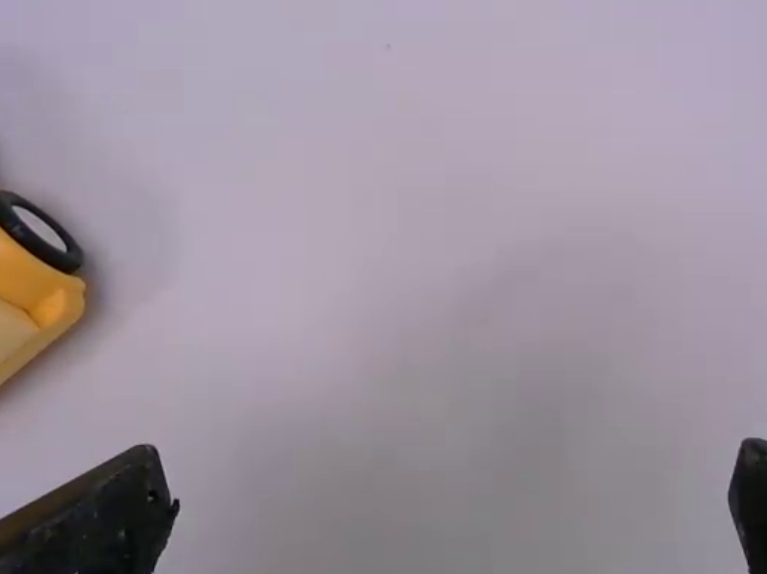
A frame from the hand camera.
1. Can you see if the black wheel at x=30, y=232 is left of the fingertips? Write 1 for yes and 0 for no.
1
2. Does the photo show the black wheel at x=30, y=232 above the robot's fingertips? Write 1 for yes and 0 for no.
1
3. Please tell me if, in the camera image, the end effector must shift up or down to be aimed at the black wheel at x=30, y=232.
up
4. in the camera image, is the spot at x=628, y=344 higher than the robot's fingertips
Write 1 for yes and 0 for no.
1
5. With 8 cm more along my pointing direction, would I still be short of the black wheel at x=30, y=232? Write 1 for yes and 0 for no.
0
